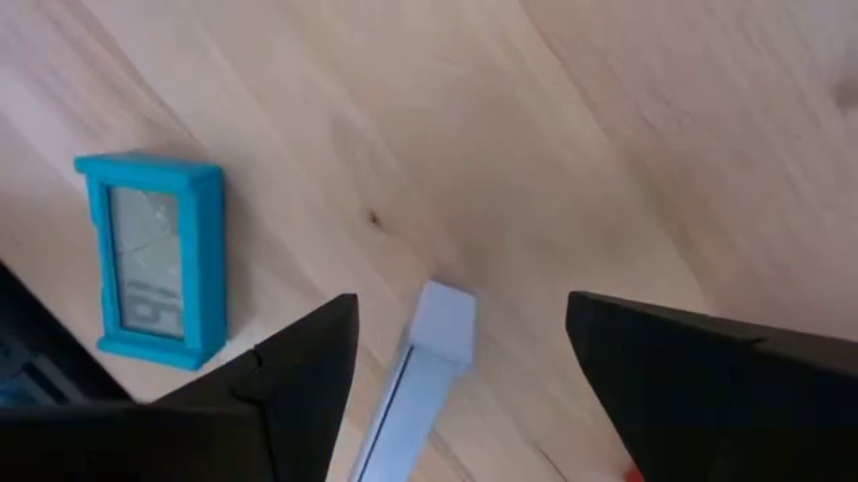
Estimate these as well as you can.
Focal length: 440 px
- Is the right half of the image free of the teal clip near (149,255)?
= yes
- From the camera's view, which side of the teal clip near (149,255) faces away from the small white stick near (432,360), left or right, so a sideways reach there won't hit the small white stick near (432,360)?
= left
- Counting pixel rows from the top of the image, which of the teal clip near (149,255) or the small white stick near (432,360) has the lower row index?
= the teal clip
